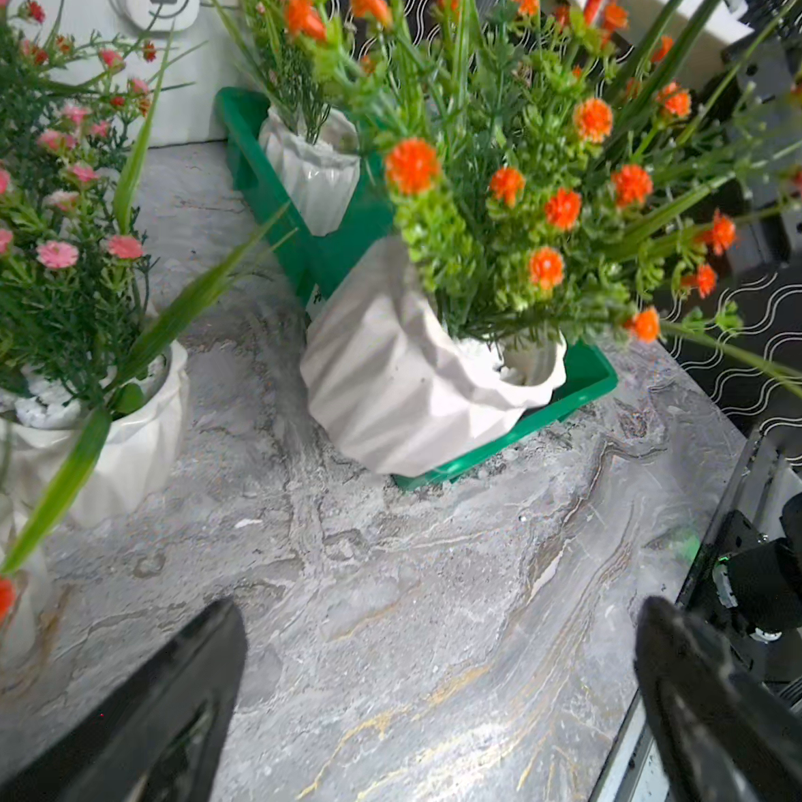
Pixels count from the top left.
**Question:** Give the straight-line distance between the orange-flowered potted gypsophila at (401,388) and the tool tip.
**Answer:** The orange-flowered potted gypsophila at (401,388) is 91 mm away.

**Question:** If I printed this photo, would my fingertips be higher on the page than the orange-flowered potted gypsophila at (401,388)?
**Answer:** No.

